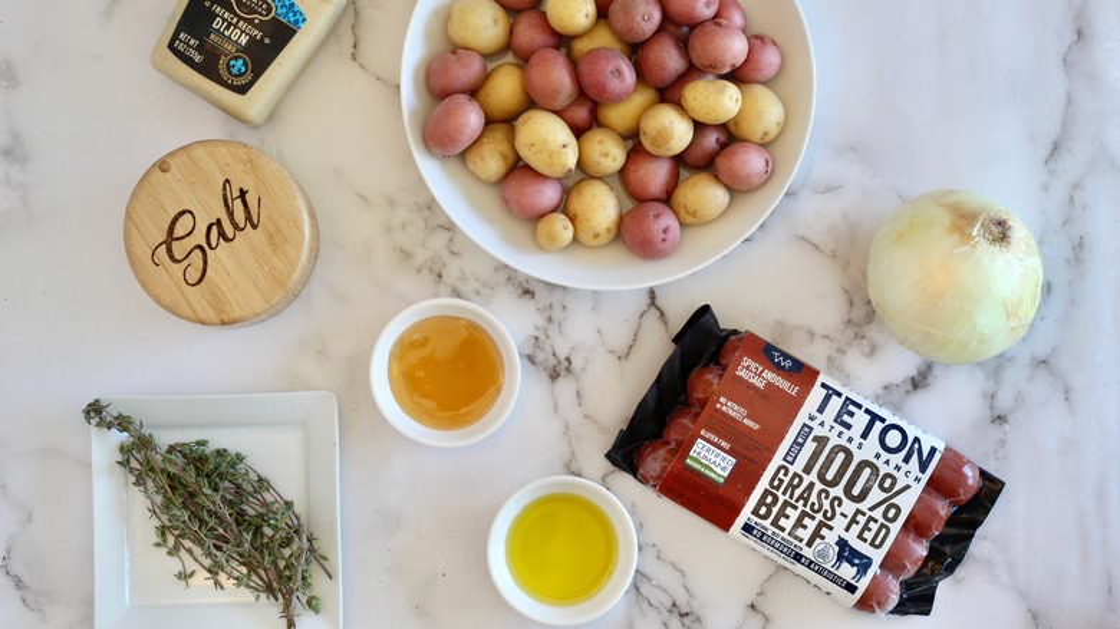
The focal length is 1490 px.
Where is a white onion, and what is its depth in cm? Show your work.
Pixel: (955, 276)
Opposite edges: (880, 227), (1028, 326)
Size in the image = sqrt((1028 - 880)^2 + (326 - 227)^2) = 178 px
Actual size ≈ 8.7 cm
Depth = focal length * actual size / size in the image = 1490 * 8.7 / 178 = 72.8 cm
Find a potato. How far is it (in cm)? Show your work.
Pixel: (546, 142)
Opposite edges: (521, 114), (570, 173)
Size in the image = sqrt((570 - 521)^2 + (173 - 114)^2) = 77 px
Actual size ≈ 3.7 cm
Depth = focal length * actual size / size in the image = 1490 * 3.7 / 77 = 71.6 cm
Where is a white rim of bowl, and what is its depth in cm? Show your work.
Pixel: (395, 407)
Opposite edges: (374, 351), (516, 395)
Size in the image = sqrt((516 - 374)^2 + (395 - 351)^2) = 149 px
Actual size ≈ 7.5 cm
Depth = focal length * actual size / size in the image = 1490 * 7.5 / 149 = 75.0 cm
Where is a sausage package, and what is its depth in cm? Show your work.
Pixel: (804, 470)
Opposite edges: (652, 387), (962, 556)
Size in the image = sqrt((962 - 652)^2 + (556 - 387)^2) = 353 px
Actual size ≈ 17.7 cm
Depth = focal length * actual size / size in the image = 1490 * 17.7 / 353 = 74.7 cm
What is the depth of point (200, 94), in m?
0.766
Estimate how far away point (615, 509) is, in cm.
75.0
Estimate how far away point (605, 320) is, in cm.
77.9
